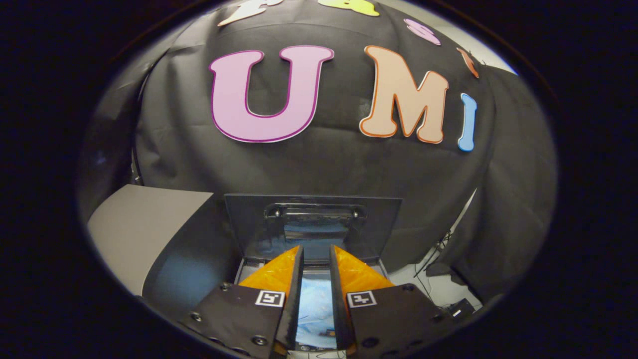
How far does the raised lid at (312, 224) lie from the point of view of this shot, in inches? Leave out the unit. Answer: 12.5
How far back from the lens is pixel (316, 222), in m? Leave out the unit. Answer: 0.315
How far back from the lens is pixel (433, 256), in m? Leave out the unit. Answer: 1.064
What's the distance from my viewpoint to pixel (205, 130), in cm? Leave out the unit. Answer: 32.1
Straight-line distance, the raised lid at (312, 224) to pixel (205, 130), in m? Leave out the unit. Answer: 0.382
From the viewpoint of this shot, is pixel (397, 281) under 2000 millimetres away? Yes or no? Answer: Yes
